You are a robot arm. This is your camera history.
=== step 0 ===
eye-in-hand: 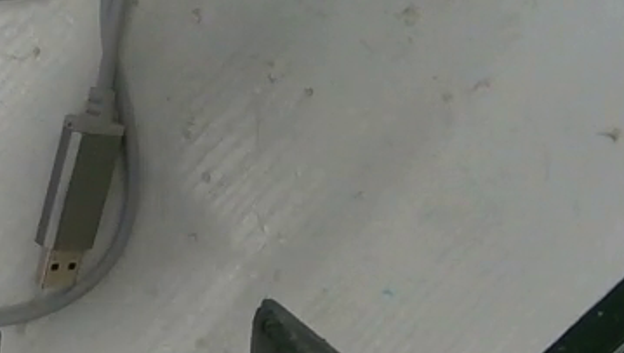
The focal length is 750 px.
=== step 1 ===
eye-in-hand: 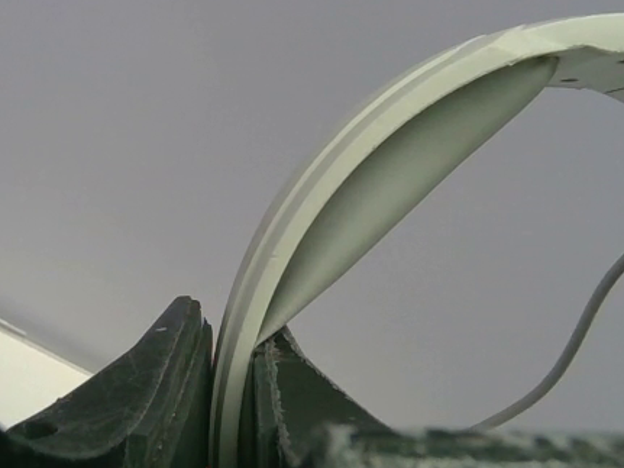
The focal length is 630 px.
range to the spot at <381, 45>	0.46 meters
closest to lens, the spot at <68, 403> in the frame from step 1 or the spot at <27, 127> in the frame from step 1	The spot at <68, 403> in the frame from step 1
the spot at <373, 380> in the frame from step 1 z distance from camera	0.67 meters
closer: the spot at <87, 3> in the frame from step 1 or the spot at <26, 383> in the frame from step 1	The spot at <87, 3> in the frame from step 1
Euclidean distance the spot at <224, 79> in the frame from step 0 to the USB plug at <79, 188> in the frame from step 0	0.05 meters
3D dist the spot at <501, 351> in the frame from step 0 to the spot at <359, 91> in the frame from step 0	0.09 meters
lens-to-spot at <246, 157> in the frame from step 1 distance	0.53 meters
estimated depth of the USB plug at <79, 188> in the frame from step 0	0.19 meters
